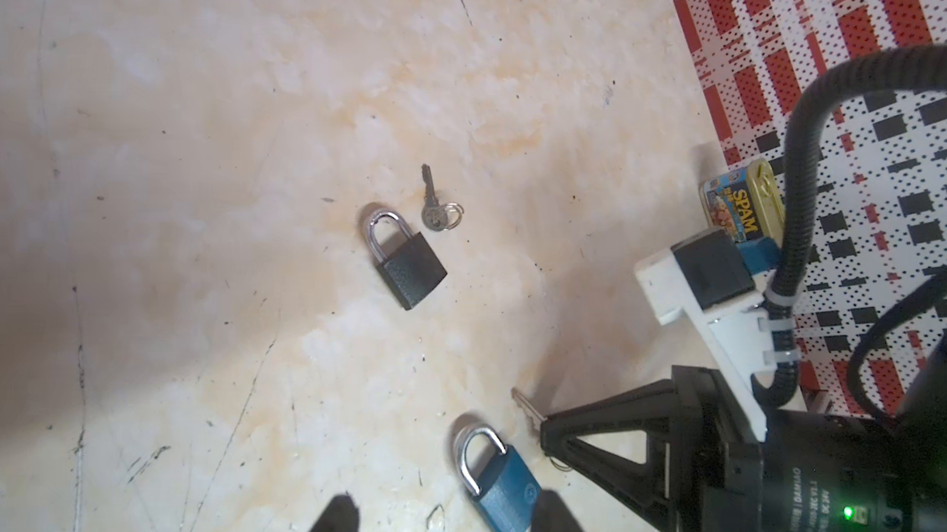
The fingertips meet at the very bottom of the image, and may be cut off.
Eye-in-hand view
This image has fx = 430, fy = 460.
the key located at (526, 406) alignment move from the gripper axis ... Right: 0.054 m; down: 0.103 m
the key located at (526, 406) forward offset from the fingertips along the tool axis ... 0.145 m
